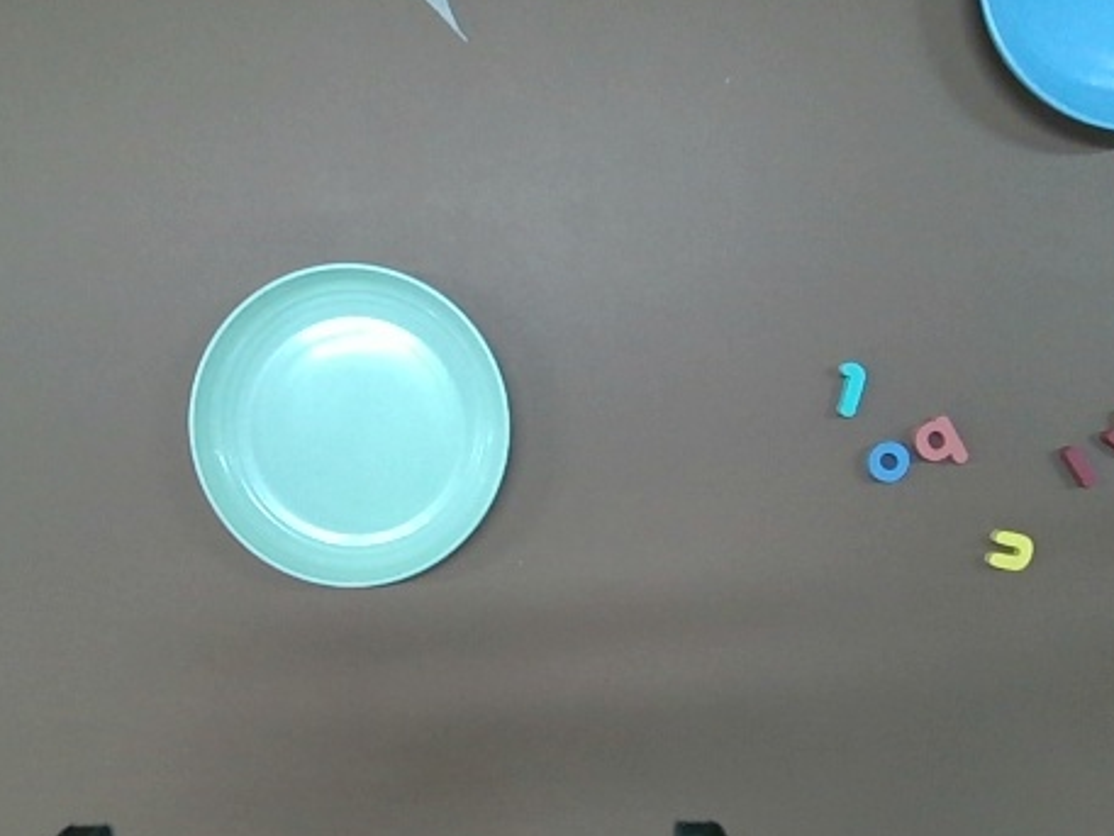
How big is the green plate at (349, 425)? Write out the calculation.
Actual size ≈ 19.8 cm
Edge pixels: (349, 264), (349, 586)
Size in the image = 586 - 264 = 322 px
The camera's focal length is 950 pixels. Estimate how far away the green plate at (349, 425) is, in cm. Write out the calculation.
Depth = focal length × actual size / size in the image = 950 × 19.8 / 322 = 58.4 cm
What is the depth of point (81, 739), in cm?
63.5
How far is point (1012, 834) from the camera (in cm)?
60.6
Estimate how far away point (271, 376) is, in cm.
59.5
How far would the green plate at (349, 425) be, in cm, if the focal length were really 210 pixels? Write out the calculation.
Depth = focal length × actual size / size in the image = 210 × 19.8 / 322 = 12.9 cm
